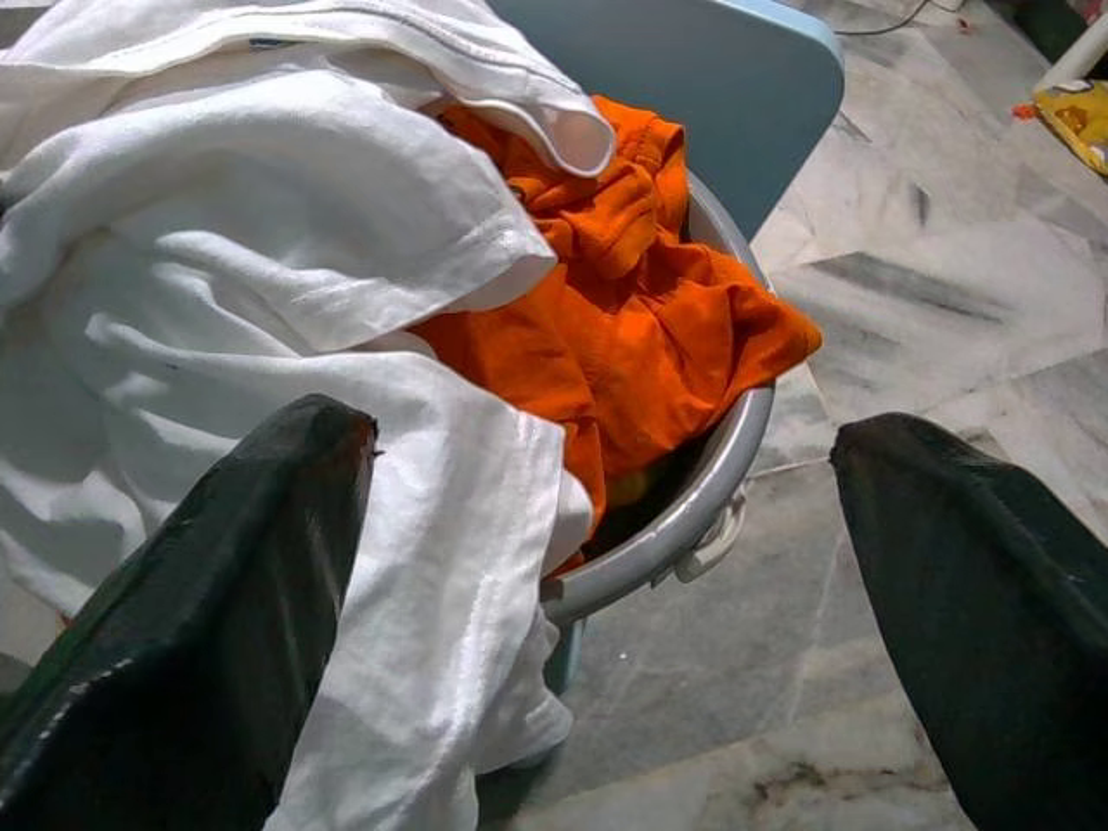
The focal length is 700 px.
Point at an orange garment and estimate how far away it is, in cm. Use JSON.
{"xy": [634, 321], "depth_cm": 32.5}
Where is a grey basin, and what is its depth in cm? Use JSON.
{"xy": [714, 470], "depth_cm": 28.1}
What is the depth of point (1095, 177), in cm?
134.6
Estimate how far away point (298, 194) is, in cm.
19.8
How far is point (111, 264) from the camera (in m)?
0.187
